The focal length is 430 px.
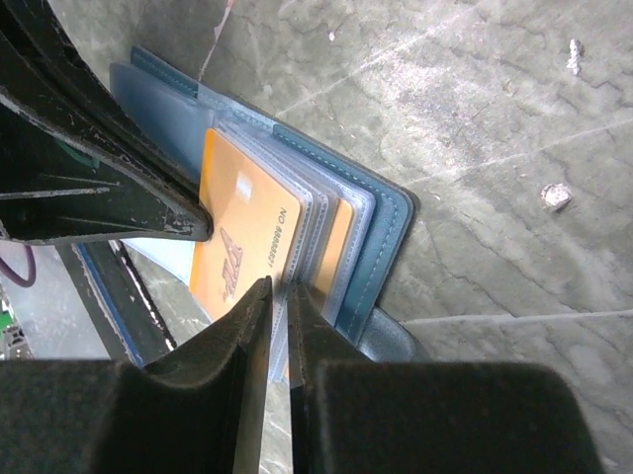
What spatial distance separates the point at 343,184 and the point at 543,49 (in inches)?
2.44

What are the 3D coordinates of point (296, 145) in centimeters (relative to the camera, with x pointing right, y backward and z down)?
(-0.7, -14.4, -3.1)

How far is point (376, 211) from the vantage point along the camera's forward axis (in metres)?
0.13

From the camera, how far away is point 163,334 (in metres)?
0.27

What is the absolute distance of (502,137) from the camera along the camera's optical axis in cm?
10.2

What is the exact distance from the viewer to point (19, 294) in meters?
0.59

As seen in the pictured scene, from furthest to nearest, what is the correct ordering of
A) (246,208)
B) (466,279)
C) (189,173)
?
(189,173)
(246,208)
(466,279)

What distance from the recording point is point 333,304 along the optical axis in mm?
147

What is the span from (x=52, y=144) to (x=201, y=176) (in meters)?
0.06

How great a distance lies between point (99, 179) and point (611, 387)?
0.17 m

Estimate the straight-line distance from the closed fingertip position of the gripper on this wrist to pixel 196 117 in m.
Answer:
0.08

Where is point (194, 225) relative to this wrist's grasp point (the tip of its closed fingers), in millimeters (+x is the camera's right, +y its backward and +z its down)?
(-35, -20, -23)

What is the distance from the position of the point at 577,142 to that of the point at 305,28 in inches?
3.26

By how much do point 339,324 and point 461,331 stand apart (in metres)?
0.04

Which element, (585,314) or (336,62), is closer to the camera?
(585,314)

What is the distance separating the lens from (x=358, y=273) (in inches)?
5.51

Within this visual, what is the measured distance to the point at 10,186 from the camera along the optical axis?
0.15 m

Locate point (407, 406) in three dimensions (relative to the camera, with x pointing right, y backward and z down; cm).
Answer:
(0.7, -3.1, 1.2)

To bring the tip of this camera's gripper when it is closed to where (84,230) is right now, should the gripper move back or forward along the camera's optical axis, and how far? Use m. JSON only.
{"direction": "forward", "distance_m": 0.022}

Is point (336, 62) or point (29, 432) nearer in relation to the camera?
point (29, 432)

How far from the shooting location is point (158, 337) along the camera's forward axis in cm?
27.8

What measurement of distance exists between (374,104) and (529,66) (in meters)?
0.04

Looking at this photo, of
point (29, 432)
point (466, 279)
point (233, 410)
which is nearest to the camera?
point (29, 432)

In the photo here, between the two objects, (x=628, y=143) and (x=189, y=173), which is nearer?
(x=628, y=143)

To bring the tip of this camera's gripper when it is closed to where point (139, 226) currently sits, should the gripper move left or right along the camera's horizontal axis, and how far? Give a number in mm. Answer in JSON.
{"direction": "left", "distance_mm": 59}

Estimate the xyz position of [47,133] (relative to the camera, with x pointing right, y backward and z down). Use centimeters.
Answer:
(-9.7, -14.9, -3.7)

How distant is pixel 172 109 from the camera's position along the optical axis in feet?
0.59
